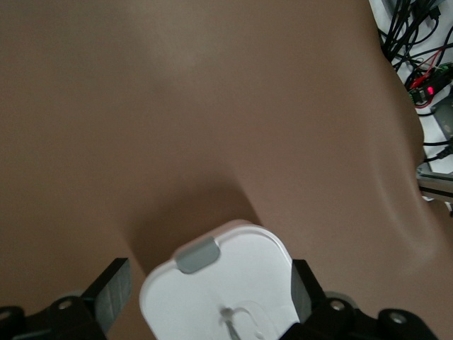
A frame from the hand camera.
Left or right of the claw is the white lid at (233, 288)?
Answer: right
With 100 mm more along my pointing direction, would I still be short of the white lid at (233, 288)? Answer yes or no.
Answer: yes
